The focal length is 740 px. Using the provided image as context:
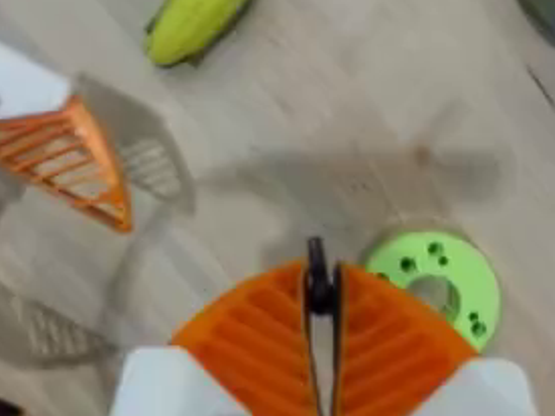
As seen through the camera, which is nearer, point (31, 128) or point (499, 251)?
point (31, 128)

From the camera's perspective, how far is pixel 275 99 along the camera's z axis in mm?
460

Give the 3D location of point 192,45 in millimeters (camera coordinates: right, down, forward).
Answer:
(-48, -93, 435)

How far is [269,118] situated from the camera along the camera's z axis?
46.0cm

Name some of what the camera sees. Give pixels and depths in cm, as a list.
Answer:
- green disc (438, 281): 46.4 cm

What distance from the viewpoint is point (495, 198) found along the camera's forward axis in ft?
1.53

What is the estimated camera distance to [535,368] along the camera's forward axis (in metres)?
0.47

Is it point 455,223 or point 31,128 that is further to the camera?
point 455,223

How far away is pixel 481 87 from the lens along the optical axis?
462 mm

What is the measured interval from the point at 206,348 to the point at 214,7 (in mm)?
297

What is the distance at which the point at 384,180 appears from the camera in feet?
1.52

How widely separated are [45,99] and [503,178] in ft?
0.97

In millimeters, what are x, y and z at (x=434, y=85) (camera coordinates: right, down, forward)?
(98, -76, 462)

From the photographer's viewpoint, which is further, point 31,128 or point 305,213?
point 305,213

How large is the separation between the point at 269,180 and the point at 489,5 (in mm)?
174

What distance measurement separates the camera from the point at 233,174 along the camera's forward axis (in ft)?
1.52

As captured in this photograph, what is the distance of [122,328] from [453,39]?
10.81 inches

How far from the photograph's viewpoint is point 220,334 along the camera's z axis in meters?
0.17
